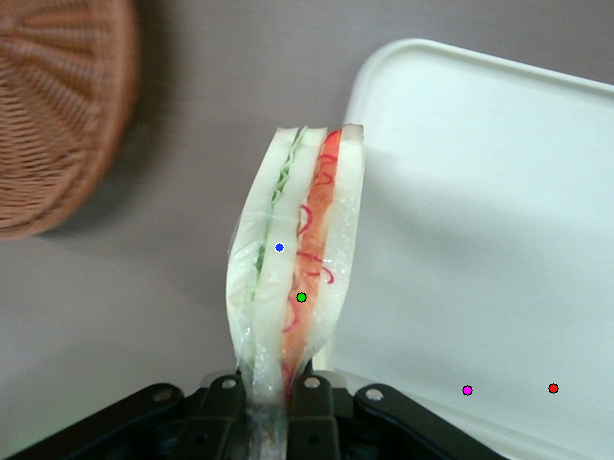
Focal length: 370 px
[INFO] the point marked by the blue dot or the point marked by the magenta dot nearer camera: point marked by the blue dot
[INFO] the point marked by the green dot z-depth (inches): 5.0
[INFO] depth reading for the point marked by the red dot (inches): 10.8
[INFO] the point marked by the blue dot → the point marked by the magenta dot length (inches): 9.3
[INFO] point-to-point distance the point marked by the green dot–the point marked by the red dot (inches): 9.9
